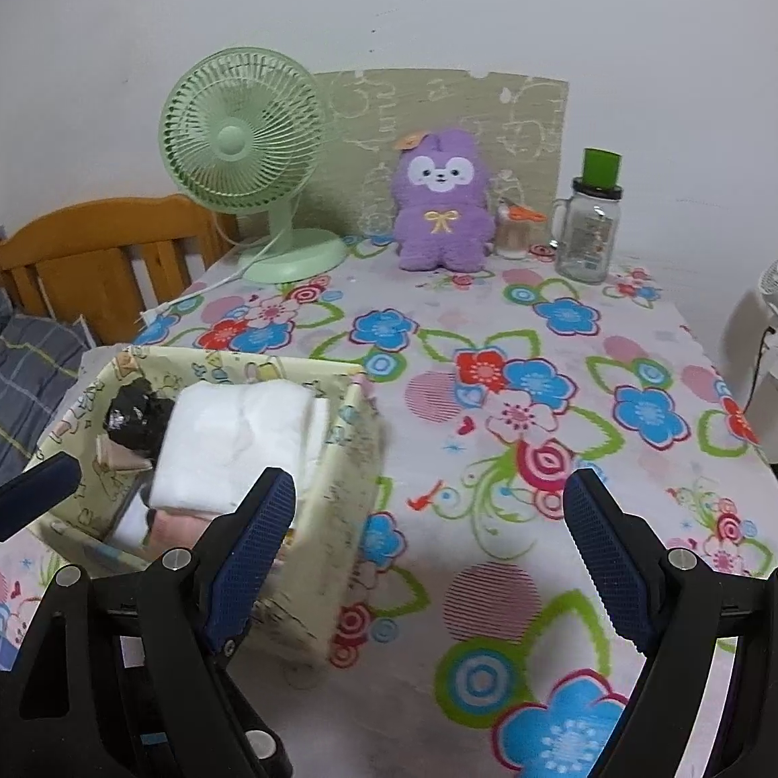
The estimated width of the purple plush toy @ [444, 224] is 12.1 cm.
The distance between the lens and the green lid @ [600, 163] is 45.8 cm.
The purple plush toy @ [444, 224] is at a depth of 53.0 cm.
